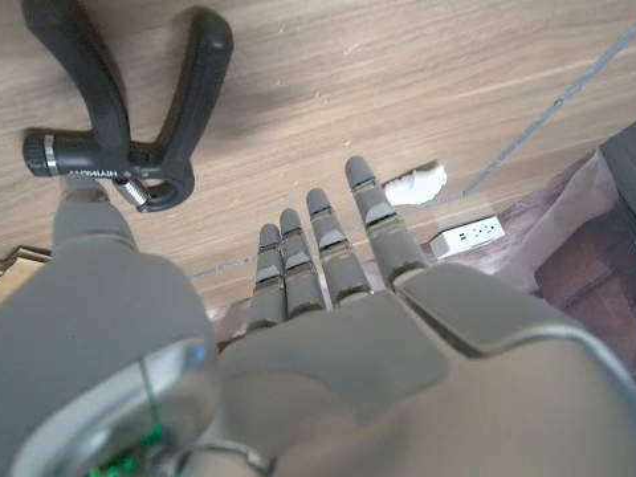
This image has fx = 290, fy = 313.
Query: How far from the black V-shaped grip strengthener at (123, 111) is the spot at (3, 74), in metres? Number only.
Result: 0.055
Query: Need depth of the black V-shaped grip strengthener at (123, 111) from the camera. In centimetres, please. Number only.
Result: 14.8
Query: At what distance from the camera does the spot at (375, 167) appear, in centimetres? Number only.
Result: 34.3
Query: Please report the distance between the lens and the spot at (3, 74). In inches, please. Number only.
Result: 5.0
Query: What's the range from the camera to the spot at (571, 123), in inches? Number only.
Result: 16.6
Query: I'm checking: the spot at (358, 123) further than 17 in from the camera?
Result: No
